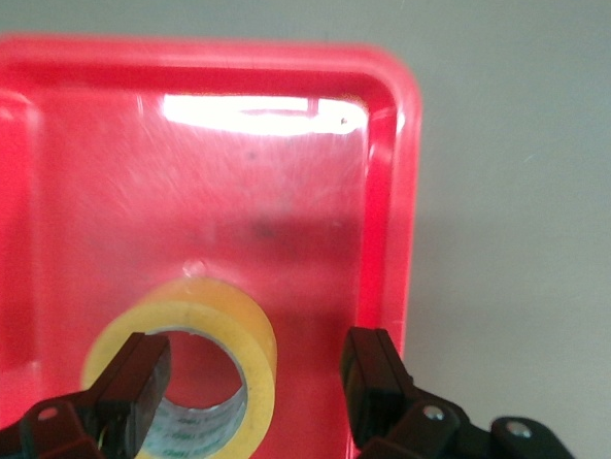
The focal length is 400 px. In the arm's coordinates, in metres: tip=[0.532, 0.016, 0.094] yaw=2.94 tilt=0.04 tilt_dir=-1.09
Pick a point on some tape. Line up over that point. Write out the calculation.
Tape: at (209, 308)
Going straight down, the gripper lands at: (270, 291)
Error right in the image ≈ -0.026 m
Error up in the image ≈ 0.009 m, ignoring height (the point only appears below the landing spot because of the viewpoint)
Image right, in the arm's axes = (cos(yaw), sin(yaw)) = (cos(2.94), sin(2.94)) = (-0.980, 0.200)
Image up, in the arm's axes = (-sin(yaw), cos(yaw)) = (-0.200, -0.980)
Move = error right × image right + error up × image up = -0.026 × (-0.980, 0.200) + 0.009 × (-0.200, -0.980) = (0.024, -0.014) m
Target = tip + move = (0.532, 0.016) + (0.024, -0.014) = (0.556, 0.002) m
Distance to move = √(0.024² + (-0.014)²) = 0.028 m
Lined up before moving (within 0.02 m)? 0.028 ≥ 0.02, so no
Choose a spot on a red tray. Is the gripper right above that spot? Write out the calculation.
Red tray: at (129, 165)
Going straight down, the gripper lands at: (270, 291)
Error right in the image ≈ -0.090 m
Error up in the image ≈ 0.084 m
Image right, in the arm's axes = (cos(yaw), sin(yaw)) = (cos(2.94), sin(2.94)) = (-0.980, 0.200)
Image up, in the arm's axes = (-sin(yaw), cos(yaw)) = (-0.200, -0.980)
Move = error right × image right + error up × image up = -0.090 × (-0.980, 0.200) + 0.084 × (-0.200, -0.980) = (0.071, -0.100) m
Target = tip + move = (0.532, 0.016) + (0.071, -0.100) = (0.603, -0.084) m
Distance to move = √(0.071² + (-0.100)²) = 0.123 m
Lined up (within 0.02 m)? 0.123 ≥ 0.02, so no
